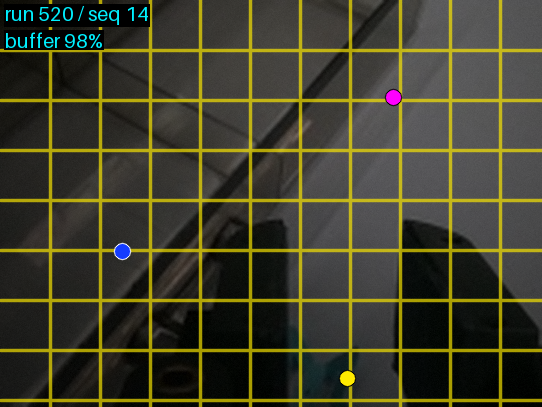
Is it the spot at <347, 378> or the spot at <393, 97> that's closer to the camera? Going with the spot at <347, 378>.
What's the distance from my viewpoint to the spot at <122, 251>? I'd estimate 5.8 in.
